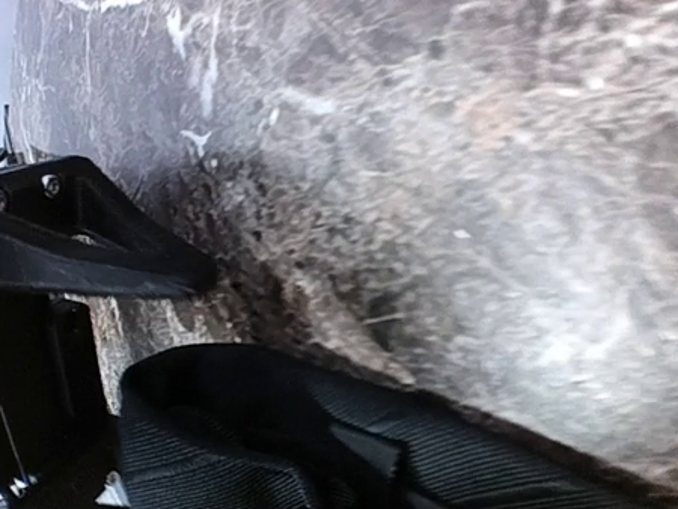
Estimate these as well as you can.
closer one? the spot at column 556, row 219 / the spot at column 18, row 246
The spot at column 556, row 219.
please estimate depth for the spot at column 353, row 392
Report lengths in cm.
Approximately 9.0 centimetres.
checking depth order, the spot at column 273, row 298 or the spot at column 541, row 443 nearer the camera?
The spot at column 541, row 443.
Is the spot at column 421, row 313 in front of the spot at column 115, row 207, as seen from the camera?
Yes.
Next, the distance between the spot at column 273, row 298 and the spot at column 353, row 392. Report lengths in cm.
Approximately 3.2 centimetres.
